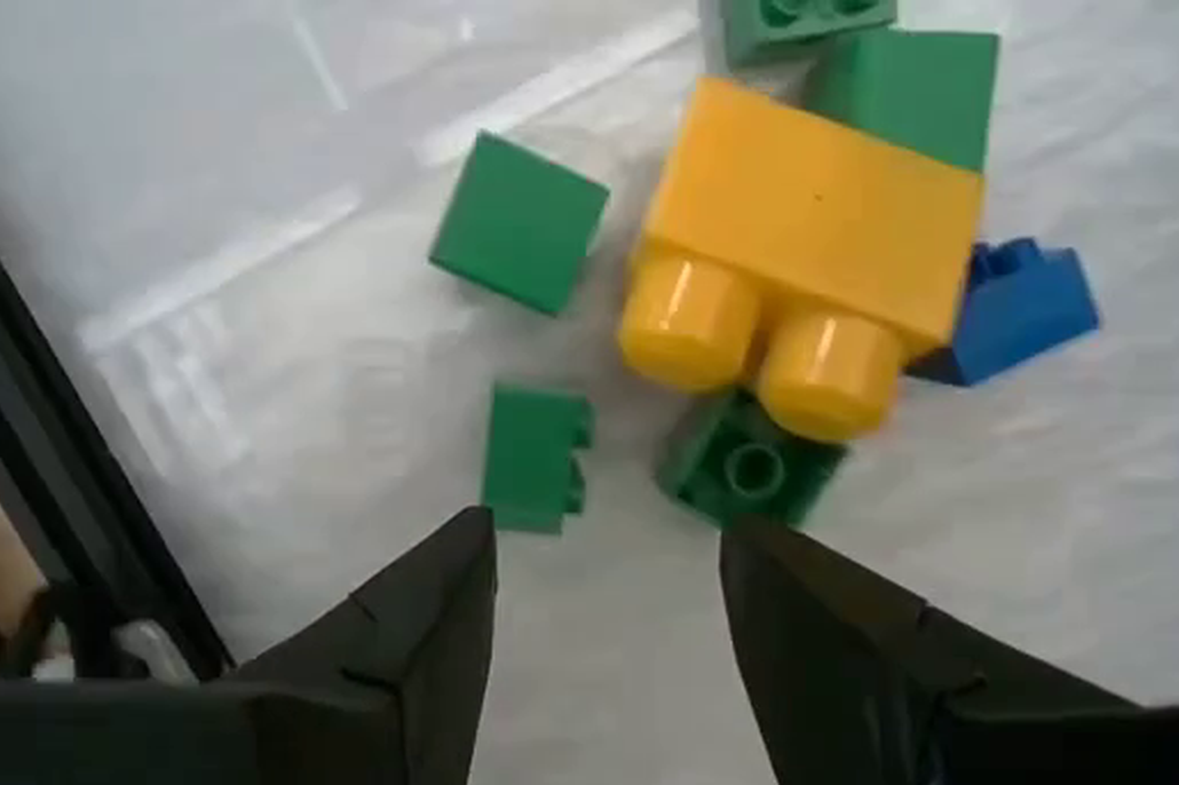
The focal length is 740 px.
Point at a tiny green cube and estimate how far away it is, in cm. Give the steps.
Position in the image: (536, 454)
Opposite edges: (528, 532), (544, 389)
Span in pixels = √((544 − 528)² + (532 − 389)²) = 144 px
Real span ≈ 3.3 cm
Distance = focal length × real span ÷ span in pixels = 740 × 3.3 ÷ 144 = 17.0 cm
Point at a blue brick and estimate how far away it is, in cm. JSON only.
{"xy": [1019, 310], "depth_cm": 15.8}
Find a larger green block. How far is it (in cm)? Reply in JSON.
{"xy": [900, 92], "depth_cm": 15.2}
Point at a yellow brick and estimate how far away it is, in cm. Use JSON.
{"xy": [813, 218], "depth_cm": 14.7}
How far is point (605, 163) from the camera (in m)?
0.184
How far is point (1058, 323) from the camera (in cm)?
15.9
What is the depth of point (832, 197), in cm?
14.8
